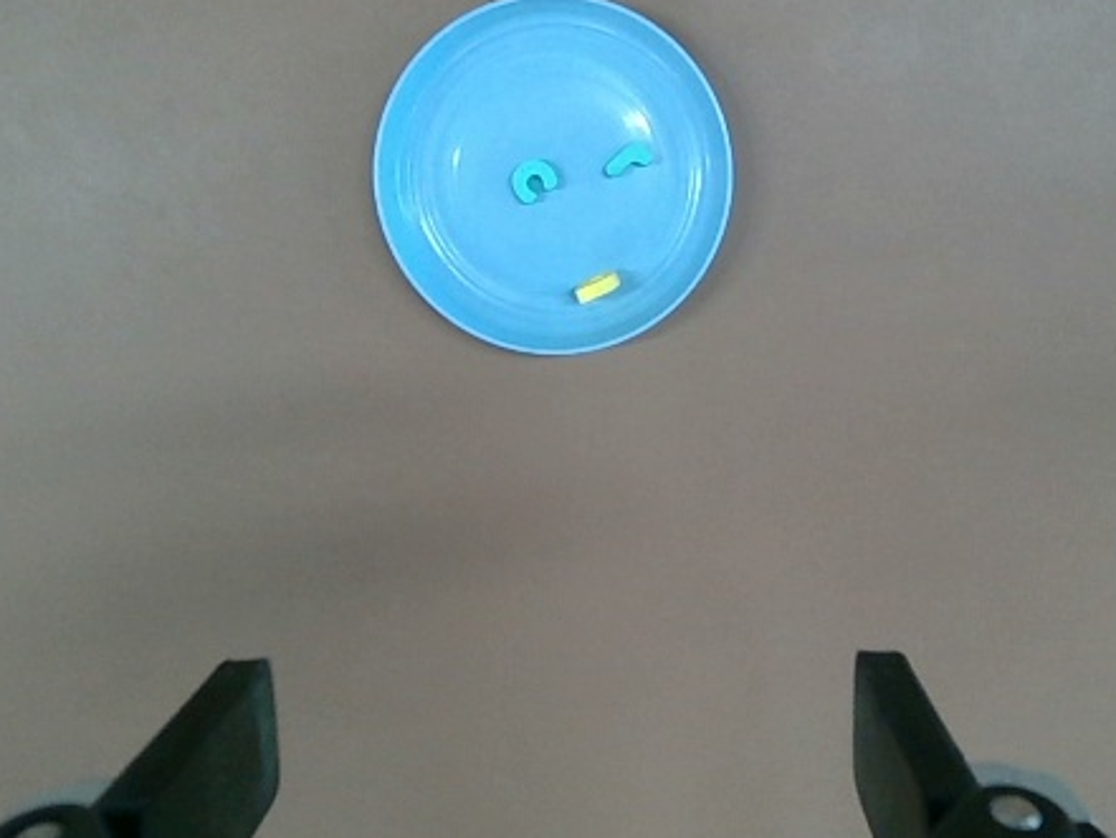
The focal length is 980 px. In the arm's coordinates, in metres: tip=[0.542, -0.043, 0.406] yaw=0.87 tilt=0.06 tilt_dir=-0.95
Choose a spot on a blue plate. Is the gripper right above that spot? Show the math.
Blue plate: at (560, 92)
Spot straight below the gripper: (625, 314)
Offset right in the picture ≈ -0.035 m
Offset up in the picture ≈ 0.125 m
Picture right, in the arm's axes = (cos(yaw), sin(yaw)) = (cos(0.87), sin(0.87)) = (0.645, 0.764)
Picture up, in the arm's axes = (-sin(yaw), cos(yaw)) = (-0.764, 0.645)
Move = offset right · picture right + offset up · picture up = -0.035 · (0.645, 0.764) + 0.125 · (-0.764, 0.645) = (-0.118, 0.054) m
Goal = tip + move = (0.542, -0.043) + (-0.118, 0.054) = (0.424, 0.011) m
Distance to move = √((-0.118)² + 0.054²) = 0.130 m
Lined up (within 0.02 m)? 0.130 ≥ 0.02, so no
